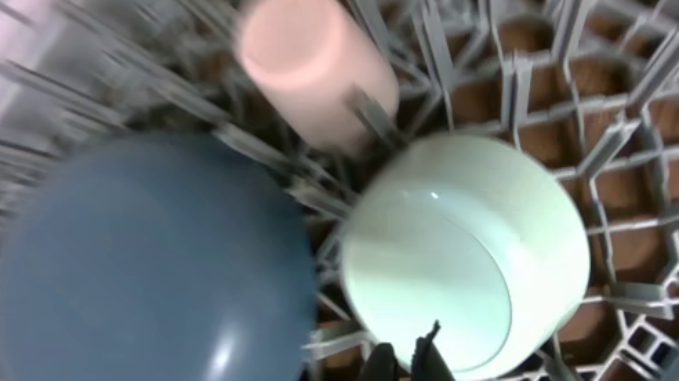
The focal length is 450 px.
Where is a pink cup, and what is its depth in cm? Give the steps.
Position in the image: (308, 57)
Edges: (271, 103), (359, 28)
Size in pixels = sqrt((359 - 271)**2 + (103 - 28)**2) = 116 px
Actual size ~ 5.9 cm
Distance = focal length * actual size / size in pixels = 450 * 5.9 / 116 = 22.9 cm
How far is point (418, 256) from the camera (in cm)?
17.5
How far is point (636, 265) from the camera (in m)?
0.27
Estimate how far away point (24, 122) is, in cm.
34.7
